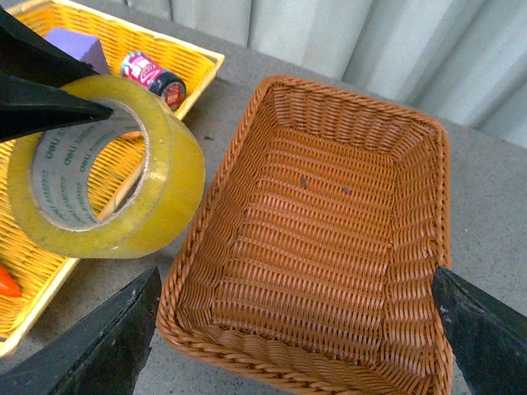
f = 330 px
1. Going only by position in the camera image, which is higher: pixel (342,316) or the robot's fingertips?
The robot's fingertips
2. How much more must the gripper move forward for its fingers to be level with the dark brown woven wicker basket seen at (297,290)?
Approx. 16 cm
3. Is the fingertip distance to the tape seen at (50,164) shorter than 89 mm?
Nope
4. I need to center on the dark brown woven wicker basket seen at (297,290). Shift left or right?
Right
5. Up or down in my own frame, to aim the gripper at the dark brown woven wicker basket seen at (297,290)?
Down
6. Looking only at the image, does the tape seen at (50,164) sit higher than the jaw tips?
Yep
